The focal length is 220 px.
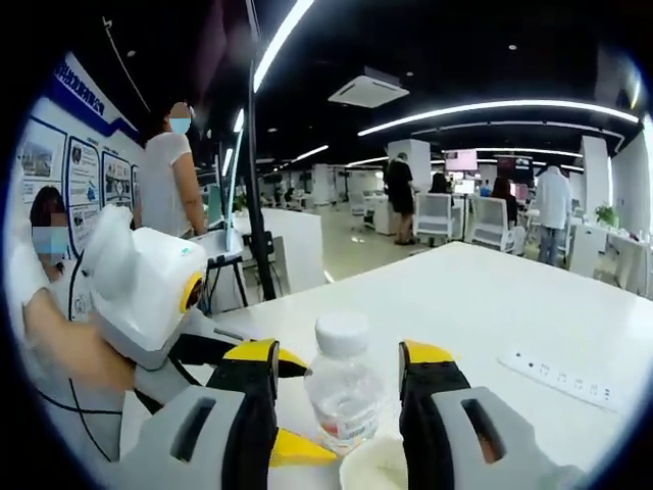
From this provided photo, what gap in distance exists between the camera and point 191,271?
0.309 ft

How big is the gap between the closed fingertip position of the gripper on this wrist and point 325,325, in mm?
23

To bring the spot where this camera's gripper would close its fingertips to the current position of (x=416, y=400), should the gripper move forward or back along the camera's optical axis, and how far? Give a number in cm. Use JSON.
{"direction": "back", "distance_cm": 6.8}

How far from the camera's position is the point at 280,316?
43.5 cm

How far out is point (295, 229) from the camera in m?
1.867

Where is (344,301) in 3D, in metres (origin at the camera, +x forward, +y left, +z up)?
(0.487, -0.018, -0.120)

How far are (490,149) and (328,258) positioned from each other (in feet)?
15.565

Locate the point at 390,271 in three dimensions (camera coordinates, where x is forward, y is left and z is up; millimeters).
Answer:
(641, -163, -65)

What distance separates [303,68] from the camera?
2.067m

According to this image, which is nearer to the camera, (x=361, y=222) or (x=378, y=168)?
(x=361, y=222)

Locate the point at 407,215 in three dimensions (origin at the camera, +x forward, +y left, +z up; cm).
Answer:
(327.7, -112.7, 53.2)

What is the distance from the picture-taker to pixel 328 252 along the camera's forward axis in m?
3.395

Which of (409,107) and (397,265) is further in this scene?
(409,107)

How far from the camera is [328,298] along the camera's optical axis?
50.4 centimetres

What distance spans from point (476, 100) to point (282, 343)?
413.8 cm

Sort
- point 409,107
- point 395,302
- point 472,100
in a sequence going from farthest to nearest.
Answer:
point 409,107, point 472,100, point 395,302

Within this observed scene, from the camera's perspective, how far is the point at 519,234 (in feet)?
5.893

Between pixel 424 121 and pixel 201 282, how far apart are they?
5366 millimetres

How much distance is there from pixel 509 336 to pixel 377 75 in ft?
9.741

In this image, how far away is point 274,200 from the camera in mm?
4867

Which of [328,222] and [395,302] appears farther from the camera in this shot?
[328,222]

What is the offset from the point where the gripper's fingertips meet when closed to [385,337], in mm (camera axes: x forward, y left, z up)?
(223, -74, -99)

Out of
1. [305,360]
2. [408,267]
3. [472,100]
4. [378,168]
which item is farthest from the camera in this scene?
[378,168]

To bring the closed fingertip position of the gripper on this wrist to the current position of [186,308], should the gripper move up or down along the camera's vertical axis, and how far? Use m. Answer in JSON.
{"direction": "up", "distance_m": 0.022}

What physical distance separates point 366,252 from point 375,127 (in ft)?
9.723

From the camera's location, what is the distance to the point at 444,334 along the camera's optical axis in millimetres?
332

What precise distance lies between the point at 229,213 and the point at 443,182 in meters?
2.685
